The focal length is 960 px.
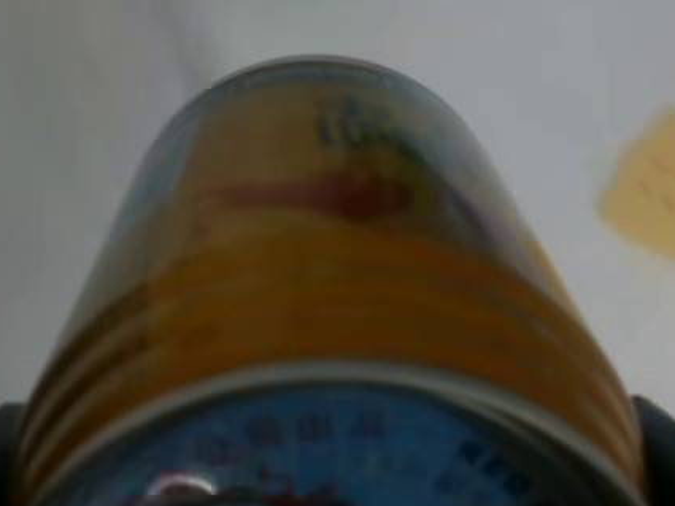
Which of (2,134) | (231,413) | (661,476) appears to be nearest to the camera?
(231,413)

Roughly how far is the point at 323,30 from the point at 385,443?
0.936 ft

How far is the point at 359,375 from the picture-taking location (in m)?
0.076

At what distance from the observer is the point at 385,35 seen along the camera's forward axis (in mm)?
349

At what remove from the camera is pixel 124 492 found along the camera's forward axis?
0.080 m

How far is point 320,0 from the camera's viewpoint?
0.346 metres

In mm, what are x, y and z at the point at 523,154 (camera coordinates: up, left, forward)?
(36, -69, 358)

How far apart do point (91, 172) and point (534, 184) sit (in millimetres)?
162

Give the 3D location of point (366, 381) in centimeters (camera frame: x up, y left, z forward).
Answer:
(-1.0, -0.2, 7.6)

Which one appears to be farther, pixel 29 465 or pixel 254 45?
pixel 254 45

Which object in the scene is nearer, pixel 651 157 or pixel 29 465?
pixel 29 465

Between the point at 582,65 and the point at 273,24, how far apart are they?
0.374 feet

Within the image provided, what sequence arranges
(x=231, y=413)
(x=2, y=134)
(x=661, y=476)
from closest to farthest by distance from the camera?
(x=231, y=413) → (x=661, y=476) → (x=2, y=134)

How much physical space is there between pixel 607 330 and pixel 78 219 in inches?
7.85

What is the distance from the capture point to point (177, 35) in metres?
0.342

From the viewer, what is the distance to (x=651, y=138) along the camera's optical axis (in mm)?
361

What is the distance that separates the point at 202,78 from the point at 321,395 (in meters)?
0.283

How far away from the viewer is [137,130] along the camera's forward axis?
13.54 inches

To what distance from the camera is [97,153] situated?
344mm

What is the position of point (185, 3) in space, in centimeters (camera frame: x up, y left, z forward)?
(8.9, 5.4, 34.2)

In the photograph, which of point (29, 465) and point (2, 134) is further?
point (2, 134)

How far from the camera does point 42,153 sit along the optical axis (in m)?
0.342

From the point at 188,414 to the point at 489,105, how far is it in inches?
11.61
